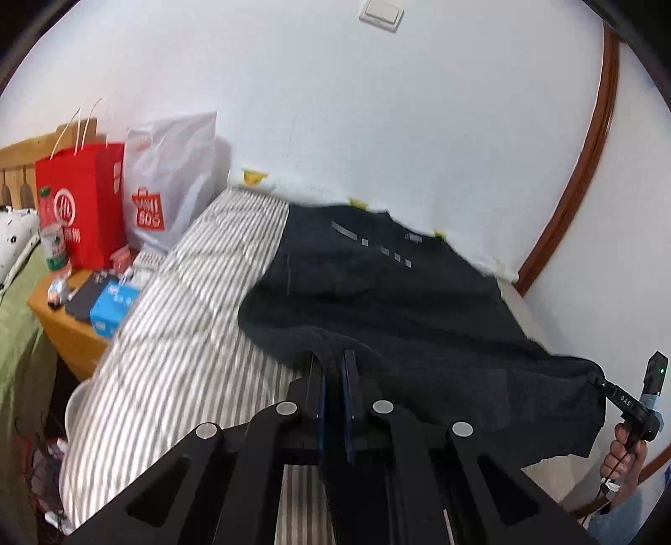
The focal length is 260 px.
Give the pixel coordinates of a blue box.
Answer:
(111, 306)

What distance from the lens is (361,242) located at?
0.435 m

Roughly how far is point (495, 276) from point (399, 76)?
2.026ft

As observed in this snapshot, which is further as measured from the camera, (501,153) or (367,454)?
(501,153)

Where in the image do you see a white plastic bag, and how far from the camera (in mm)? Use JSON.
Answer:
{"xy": [168, 180], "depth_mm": 394}

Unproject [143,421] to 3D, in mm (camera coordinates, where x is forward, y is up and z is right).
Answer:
(143, -107, -152)

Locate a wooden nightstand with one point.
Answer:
(67, 331)

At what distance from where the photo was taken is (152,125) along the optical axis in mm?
309

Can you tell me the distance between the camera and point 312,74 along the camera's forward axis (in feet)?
1.317

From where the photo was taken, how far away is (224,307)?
0.870ft

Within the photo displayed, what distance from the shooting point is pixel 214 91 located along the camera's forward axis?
397 mm

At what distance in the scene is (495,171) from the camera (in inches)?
21.39

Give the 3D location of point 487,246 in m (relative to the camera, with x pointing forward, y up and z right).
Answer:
(0.696, 0.135, 0.489)

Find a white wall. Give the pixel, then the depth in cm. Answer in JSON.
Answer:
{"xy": [378, 126], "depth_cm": 48.5}

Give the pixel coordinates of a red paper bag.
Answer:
(80, 201)

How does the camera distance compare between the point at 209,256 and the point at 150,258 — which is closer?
the point at 209,256

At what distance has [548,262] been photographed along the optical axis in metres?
0.652

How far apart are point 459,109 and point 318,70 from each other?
0.339 metres

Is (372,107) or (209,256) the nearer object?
(209,256)

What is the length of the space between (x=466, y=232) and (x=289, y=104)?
581mm

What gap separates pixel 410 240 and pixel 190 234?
0.437 meters

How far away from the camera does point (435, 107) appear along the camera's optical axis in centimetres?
45.0

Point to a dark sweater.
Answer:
(378,289)
